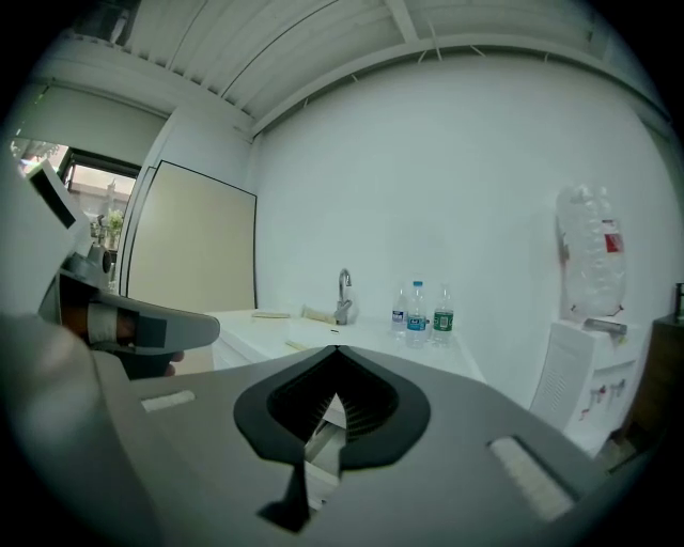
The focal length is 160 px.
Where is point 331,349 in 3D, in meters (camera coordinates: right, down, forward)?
(-0.006, 0.052, 0.100)

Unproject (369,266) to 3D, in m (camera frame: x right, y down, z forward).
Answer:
(0.129, -0.021, 0.746)

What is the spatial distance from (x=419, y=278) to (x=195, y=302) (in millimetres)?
1331

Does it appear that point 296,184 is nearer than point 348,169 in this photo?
No

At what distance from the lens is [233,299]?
42.84 inches

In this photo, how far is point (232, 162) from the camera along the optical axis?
4.483ft

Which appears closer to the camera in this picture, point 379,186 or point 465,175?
point 465,175

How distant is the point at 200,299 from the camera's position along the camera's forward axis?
88.6 cm

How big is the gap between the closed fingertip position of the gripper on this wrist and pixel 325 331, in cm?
62.5

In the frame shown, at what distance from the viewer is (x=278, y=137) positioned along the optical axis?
4.267ft

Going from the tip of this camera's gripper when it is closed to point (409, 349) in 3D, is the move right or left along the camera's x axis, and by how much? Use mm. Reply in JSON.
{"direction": "right", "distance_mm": 233}

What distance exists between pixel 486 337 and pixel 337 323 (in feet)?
2.071

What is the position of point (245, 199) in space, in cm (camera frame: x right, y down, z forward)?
(-88.8, -66.3, 129.1)

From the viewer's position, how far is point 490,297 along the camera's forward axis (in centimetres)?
48.0

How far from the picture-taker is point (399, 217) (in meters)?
0.684

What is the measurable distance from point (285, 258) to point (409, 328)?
864 mm

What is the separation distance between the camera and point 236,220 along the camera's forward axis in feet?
3.936

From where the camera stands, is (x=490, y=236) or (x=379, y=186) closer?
(x=490, y=236)

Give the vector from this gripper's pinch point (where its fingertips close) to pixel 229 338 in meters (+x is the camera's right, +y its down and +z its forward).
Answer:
(-0.376, 0.176, 0.357)

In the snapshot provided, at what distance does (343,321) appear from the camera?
72.3 centimetres

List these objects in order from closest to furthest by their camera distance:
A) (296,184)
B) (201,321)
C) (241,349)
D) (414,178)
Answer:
(201,321) < (241,349) < (414,178) < (296,184)

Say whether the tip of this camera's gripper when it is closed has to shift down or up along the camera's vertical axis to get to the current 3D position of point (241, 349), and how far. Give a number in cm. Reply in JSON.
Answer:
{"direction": "down", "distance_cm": 18.7}

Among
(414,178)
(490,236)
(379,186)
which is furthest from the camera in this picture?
(379,186)

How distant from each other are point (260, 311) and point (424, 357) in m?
0.860

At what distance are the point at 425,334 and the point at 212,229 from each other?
1473mm

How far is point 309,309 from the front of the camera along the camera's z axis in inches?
33.18

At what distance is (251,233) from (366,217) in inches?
42.03
